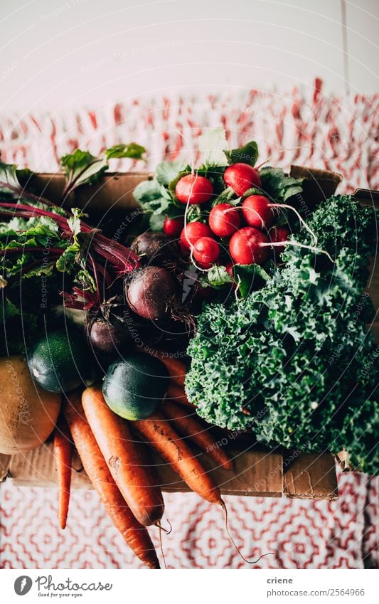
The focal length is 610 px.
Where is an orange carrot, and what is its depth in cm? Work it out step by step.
Location: (107, 484)
Opposite edges: (67, 402), (150, 567)
Size in the image = sqrt((150 - 67)^2 + (567 - 402)^2) = 185 px
Actual size ≈ 16.6 cm
Depth = focal length * actual size / size in the image = 610 * 16.6 / 185 = 54.7 cm
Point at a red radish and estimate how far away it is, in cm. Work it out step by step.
Location: (248, 246)
Opposite edges: (229, 245), (267, 248)
Size in the image = sqrt((267 - 229)^2 + (248 - 245)^2) = 38 px
Actual size ≈ 3.2 cm
Depth = focal length * actual size / size in the image = 610 * 3.2 / 38 = 51.4 cm
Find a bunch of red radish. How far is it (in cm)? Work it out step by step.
Location: (227, 221)
Opposite edges: (166, 218), (289, 234)
Size in the image = sqrt((289 - 166)^2 + (234 - 218)^2) = 124 px
Actual size ≈ 10.4 cm
Depth = focal length * actual size / size in the image = 610 * 10.4 / 124 = 51.2 cm
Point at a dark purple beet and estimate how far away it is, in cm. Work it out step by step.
Location: (151, 293)
Opposite edges: (139, 269), (165, 319)
Size in the image = sqrt((165 - 139)^2 + (319 - 269)^2) = 56 px
Actual size ≈ 4.6 cm
Depth = focal length * actual size / size in the image = 610 * 4.6 / 56 = 50.1 cm
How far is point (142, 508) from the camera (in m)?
0.529
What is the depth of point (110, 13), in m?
0.645
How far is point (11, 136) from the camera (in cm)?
69.6
